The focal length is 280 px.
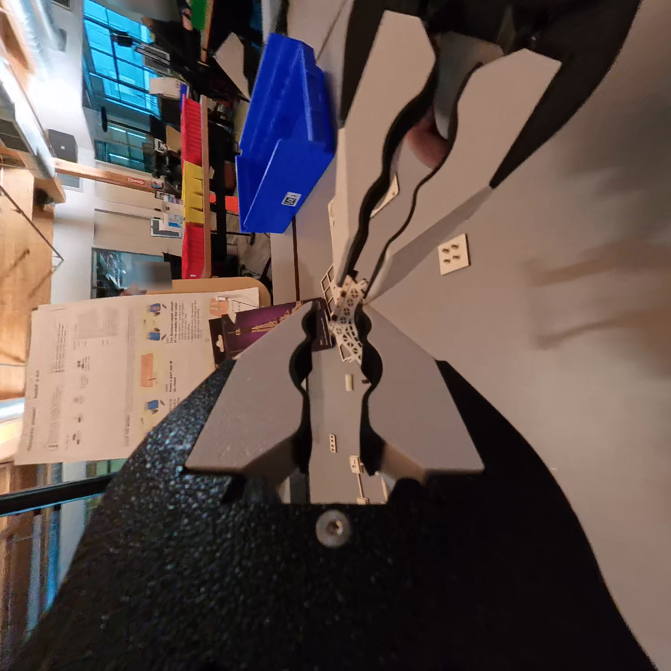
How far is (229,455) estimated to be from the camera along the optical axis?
2.59 inches

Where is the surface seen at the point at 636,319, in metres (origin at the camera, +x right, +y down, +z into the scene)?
(0.188, -0.010, 0.176)

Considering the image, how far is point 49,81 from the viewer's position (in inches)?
194.41

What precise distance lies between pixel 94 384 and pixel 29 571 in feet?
24.637

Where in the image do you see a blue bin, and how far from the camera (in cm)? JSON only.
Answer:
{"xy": [286, 146], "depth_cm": 44.5}

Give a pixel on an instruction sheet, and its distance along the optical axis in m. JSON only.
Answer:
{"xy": [119, 369], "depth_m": 0.506}

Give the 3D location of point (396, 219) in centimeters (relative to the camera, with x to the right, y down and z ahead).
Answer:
(7.7, -14.8, 36.0)

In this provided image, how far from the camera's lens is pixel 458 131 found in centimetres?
10.4

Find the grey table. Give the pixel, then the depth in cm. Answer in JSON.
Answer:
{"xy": [526, 399], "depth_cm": 23.0}

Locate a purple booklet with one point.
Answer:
[261,326]

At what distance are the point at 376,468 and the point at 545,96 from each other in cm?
13.3

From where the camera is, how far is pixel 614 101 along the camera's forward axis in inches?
7.23

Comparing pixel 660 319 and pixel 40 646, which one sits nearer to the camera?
pixel 40 646

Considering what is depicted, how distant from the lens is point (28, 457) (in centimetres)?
49.6

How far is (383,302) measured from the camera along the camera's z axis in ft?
1.256

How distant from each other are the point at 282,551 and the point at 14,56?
8.459 meters

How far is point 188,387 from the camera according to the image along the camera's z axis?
50.3 cm

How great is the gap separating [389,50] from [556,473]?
27.8 centimetres

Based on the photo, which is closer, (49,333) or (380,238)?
(380,238)

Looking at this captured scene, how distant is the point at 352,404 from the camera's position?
1.466ft

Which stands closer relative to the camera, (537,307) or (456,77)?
(456,77)
